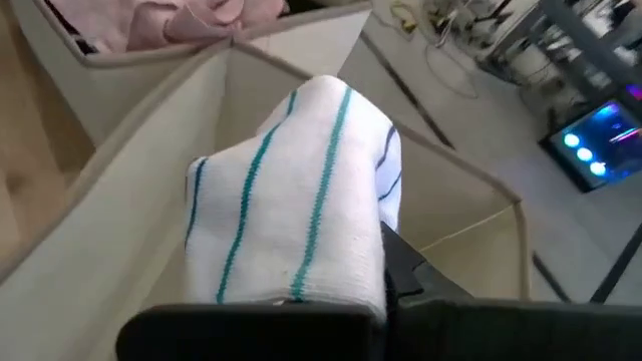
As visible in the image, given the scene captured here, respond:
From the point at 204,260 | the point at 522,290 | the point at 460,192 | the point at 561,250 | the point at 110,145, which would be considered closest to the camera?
the point at 204,260

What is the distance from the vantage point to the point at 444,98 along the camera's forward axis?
7.278 ft

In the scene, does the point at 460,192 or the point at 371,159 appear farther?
the point at 460,192

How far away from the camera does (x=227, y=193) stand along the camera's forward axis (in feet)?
0.264

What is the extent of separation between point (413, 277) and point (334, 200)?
24 mm

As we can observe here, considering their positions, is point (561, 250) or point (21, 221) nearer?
point (21, 221)

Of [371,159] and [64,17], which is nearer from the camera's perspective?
[371,159]

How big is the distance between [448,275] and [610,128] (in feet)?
8.323

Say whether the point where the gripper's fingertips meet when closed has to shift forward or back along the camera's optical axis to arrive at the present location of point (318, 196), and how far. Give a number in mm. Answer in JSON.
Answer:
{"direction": "back", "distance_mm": 34}

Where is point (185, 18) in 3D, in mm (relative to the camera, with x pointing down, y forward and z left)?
(-118, 234, 102)

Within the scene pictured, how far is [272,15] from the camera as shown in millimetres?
328

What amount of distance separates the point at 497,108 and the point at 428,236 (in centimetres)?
241.0

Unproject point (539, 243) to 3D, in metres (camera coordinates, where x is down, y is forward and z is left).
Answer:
(0.347, 1.817, -1.205)

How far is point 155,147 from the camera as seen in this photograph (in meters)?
0.228

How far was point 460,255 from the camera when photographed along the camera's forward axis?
0.325m

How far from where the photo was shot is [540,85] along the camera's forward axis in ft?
8.822

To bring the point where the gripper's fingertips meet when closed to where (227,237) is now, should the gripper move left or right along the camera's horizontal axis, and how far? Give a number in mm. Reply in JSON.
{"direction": "left", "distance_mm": 33}

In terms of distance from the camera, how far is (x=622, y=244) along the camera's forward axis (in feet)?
6.869

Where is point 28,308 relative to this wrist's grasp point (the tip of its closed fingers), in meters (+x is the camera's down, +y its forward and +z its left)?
(0.048, 0.060, 0.166)

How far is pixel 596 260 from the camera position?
6.289 feet

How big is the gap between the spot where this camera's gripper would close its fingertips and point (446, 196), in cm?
24.2

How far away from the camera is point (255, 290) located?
68 millimetres

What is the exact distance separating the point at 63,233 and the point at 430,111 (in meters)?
2.141

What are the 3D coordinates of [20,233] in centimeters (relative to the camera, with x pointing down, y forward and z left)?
(5.0, 31.1, 29.4)

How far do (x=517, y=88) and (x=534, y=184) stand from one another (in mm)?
1025

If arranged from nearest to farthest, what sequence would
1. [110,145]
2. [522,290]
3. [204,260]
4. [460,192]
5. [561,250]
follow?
[204,260] → [110,145] → [522,290] → [460,192] → [561,250]

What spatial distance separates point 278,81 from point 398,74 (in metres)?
2.060
